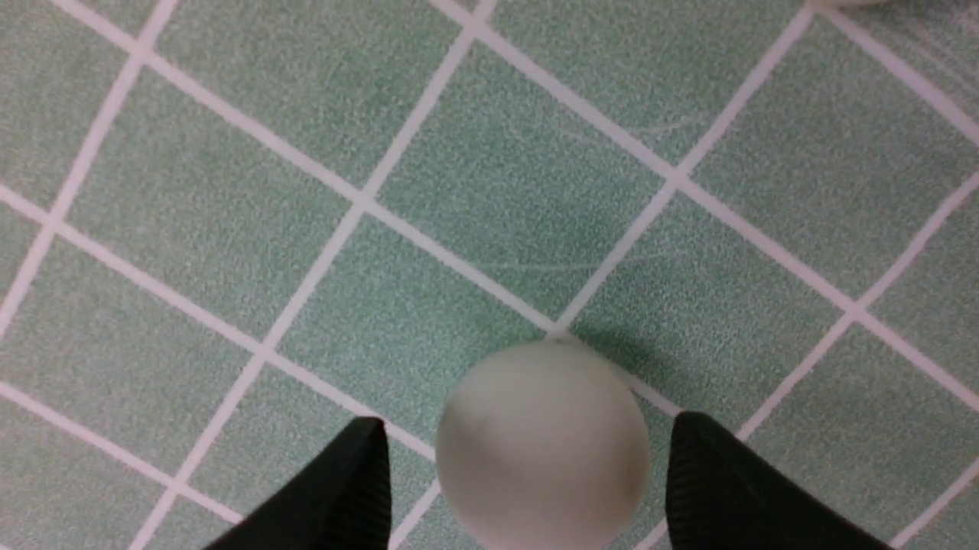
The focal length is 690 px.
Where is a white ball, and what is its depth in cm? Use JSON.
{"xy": [541, 440], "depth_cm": 11.4}
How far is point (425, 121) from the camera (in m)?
0.133
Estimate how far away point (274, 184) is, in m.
0.137
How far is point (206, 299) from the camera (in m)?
0.143
